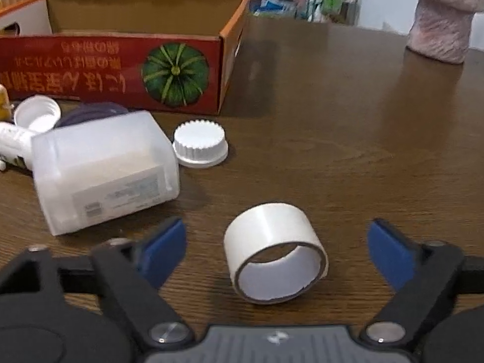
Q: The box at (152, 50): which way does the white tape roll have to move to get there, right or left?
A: left
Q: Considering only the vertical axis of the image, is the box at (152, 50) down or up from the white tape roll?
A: up
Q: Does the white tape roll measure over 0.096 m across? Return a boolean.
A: False
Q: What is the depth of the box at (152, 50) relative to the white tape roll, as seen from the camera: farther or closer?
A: farther
